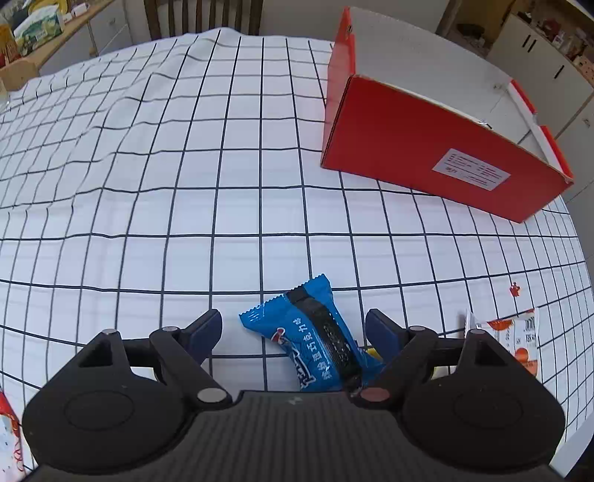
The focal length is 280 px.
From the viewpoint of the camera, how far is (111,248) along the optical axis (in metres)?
0.195

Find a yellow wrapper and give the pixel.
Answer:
(373,353)

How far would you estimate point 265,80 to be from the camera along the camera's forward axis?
0.304m

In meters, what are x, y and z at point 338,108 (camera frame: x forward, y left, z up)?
(0.190, -0.035, 0.105)

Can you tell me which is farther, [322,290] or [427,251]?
[427,251]

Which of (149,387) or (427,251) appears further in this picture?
(427,251)

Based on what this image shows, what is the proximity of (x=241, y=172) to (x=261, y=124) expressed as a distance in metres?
0.069

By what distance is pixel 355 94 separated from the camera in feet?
0.555

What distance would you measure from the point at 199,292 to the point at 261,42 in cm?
39.1

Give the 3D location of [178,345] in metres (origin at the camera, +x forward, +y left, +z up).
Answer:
(0.084, 0.039, -0.033)

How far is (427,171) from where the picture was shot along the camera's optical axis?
0.746ft

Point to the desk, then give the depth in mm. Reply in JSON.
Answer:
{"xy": [149, 185], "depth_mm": 224}

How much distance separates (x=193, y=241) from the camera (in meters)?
0.209

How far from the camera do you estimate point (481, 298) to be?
220 mm

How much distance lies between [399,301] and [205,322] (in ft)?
0.506

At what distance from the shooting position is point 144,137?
246 mm

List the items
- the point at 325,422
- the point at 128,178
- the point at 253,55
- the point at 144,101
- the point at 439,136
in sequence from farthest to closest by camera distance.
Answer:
the point at 253,55 > the point at 144,101 > the point at 128,178 > the point at 439,136 > the point at 325,422

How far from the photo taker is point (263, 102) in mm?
285

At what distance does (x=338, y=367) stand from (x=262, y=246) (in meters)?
0.108
